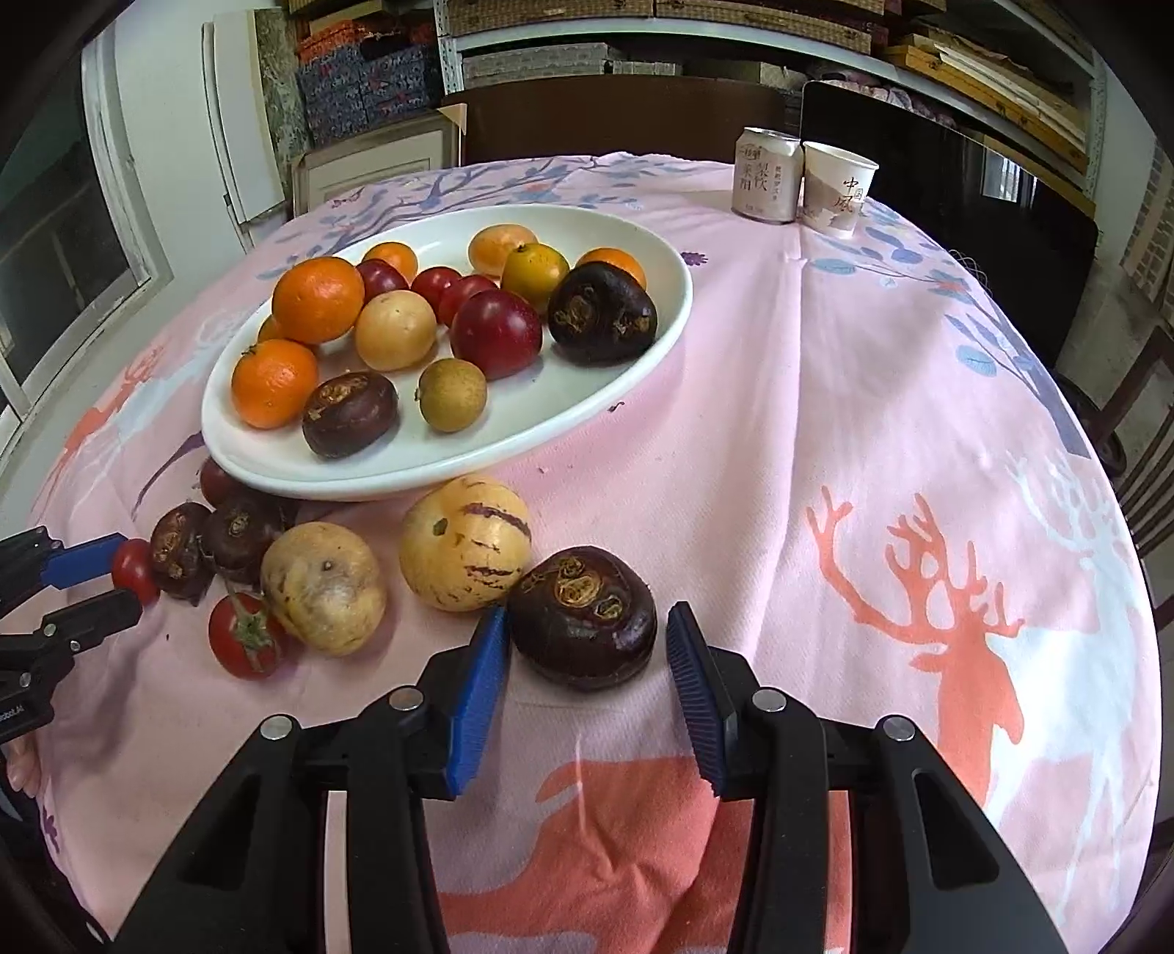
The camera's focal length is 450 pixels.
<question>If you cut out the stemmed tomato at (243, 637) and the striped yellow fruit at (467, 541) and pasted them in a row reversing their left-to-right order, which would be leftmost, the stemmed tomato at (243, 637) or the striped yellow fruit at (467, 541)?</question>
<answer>the striped yellow fruit</answer>
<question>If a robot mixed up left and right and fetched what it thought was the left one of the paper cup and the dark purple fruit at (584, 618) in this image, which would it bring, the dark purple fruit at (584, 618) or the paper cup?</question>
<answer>the paper cup</answer>
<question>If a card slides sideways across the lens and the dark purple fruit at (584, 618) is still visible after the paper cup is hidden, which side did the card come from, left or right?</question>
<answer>right</answer>
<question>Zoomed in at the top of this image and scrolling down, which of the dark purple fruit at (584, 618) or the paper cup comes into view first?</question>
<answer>the paper cup</answer>
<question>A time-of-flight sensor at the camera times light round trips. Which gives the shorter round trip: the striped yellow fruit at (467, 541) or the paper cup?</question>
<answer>the striped yellow fruit</answer>
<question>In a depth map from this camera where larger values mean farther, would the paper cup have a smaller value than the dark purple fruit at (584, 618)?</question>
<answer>no</answer>
